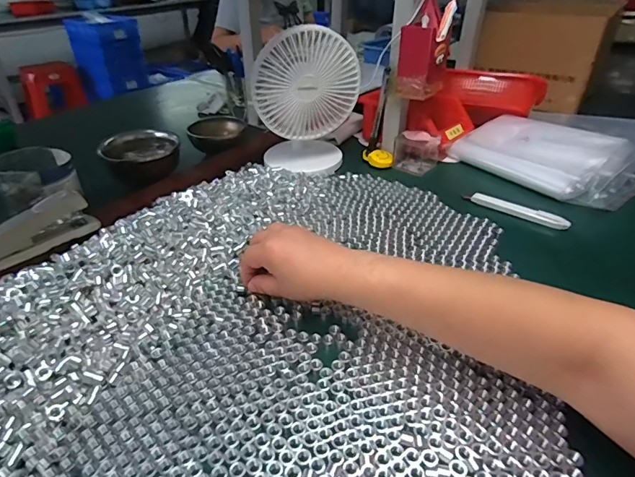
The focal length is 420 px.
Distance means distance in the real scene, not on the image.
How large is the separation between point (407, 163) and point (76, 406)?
581 millimetres

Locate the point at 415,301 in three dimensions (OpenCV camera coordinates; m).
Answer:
(0.079, 0.050, 0.342)

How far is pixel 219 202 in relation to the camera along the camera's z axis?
22.26 inches

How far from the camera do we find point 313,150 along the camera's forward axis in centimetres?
74.2

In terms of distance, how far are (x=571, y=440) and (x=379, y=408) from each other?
139 mm

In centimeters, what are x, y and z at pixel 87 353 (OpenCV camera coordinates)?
(-21.0, 10.4, 37.1)

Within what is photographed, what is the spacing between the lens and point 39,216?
47.9 cm

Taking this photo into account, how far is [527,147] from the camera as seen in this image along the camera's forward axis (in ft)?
2.234

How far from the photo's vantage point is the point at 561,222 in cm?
55.9

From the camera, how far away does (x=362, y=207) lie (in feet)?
1.962

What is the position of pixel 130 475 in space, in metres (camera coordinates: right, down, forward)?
(-0.137, 0.173, 0.299)

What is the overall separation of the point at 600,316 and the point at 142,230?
0.433m

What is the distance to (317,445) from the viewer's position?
1.039 feet

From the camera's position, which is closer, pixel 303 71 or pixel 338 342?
pixel 338 342

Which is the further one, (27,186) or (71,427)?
(27,186)

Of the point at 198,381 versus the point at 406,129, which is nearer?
the point at 198,381

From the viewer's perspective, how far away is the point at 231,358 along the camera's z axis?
1.258ft

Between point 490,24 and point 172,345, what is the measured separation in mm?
877

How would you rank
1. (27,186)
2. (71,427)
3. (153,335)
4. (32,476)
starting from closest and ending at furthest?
(32,476) < (71,427) < (153,335) < (27,186)

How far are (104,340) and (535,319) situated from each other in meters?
0.365

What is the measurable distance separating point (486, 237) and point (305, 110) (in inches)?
12.83

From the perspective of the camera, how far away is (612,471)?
0.303 m

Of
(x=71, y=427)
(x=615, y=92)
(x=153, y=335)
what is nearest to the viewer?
(x=71, y=427)
